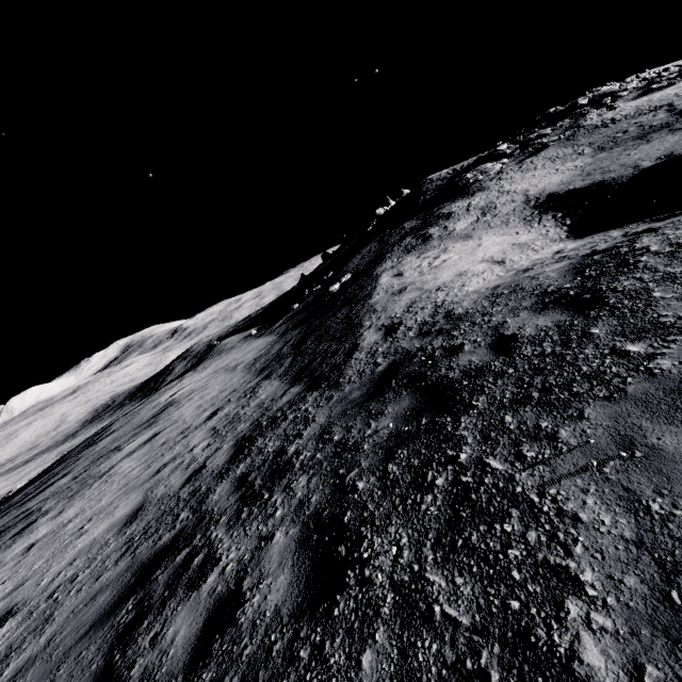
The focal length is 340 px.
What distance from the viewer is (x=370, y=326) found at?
8.93 m

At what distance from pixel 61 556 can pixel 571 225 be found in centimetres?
1570

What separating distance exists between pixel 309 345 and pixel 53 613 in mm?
8437

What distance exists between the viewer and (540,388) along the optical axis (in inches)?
123

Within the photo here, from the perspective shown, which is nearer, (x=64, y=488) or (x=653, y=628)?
(x=653, y=628)

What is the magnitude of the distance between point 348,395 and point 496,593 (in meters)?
4.12

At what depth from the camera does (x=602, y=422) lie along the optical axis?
7.89 ft

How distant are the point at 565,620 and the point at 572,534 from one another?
0.45 meters

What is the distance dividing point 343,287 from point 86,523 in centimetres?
1625

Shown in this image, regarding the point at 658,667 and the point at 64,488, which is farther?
the point at 64,488

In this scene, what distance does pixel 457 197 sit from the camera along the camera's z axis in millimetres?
24859

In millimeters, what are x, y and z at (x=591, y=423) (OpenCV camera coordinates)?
(1801, 593, 2447)

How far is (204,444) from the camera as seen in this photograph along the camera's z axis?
7902 millimetres

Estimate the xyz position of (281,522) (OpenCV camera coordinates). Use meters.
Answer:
(-0.61, 1.88, 3.53)

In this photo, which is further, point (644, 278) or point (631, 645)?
point (644, 278)

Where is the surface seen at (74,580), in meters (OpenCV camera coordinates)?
(-3.92, 3.51, 5.01)

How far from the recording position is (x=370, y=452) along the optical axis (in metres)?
3.80

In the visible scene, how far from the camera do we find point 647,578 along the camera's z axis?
1.52m

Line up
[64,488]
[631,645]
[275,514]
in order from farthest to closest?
[64,488] → [275,514] → [631,645]

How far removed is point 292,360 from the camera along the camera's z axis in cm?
1138

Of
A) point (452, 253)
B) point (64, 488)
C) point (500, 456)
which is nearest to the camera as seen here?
point (500, 456)

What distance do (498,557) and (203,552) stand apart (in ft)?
10.7

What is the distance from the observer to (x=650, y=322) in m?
3.12
